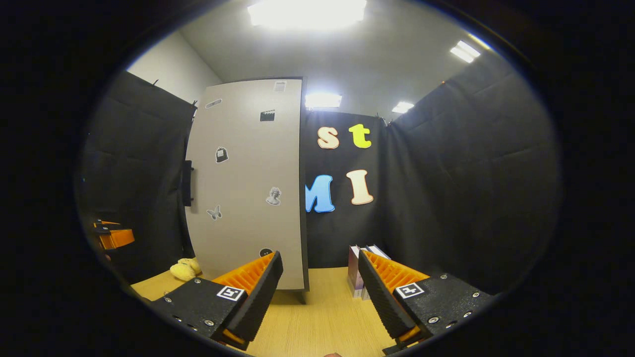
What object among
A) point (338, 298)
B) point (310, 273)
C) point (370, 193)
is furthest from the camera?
point (370, 193)

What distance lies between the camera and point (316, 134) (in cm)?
118.6

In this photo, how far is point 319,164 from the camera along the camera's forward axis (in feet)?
3.666

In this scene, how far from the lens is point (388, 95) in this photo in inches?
91.45

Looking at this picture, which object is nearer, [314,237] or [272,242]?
[272,242]

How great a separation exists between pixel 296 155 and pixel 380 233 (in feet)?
2.923

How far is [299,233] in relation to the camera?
1.235 ft

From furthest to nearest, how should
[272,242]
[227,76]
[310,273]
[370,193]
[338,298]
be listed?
[227,76] > [370,193] > [310,273] > [338,298] > [272,242]

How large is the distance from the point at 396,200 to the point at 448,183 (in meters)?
0.405

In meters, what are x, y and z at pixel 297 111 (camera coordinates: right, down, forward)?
(-0.057, -0.222, 0.399)

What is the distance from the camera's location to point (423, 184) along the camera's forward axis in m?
0.786

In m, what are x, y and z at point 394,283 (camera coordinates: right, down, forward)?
(0.052, 0.079, 0.079)

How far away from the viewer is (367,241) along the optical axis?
0.959 m

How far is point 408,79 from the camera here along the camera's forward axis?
1.779m

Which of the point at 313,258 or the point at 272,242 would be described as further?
the point at 313,258

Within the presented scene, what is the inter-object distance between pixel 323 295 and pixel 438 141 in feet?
3.429

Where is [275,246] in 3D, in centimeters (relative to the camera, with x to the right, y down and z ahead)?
(-10.6, 18.1, 35.4)

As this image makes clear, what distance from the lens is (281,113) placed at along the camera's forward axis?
38.2cm

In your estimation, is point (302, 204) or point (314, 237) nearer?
point (302, 204)

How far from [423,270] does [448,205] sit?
0.428 m

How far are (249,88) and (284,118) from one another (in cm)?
17.2

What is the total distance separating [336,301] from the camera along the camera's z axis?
0.471 meters

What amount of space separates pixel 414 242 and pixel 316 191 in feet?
2.398
